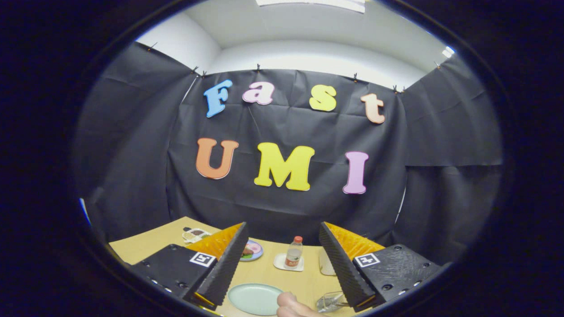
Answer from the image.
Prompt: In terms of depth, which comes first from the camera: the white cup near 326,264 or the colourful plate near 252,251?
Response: the white cup

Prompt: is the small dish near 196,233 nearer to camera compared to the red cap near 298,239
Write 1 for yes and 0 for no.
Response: 0

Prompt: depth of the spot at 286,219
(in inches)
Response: 31.4 inches

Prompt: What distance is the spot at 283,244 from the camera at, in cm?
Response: 67.6 centimetres

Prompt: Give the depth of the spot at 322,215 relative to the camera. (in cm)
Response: 78.1 centimetres

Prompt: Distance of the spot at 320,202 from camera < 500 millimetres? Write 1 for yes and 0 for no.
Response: 0

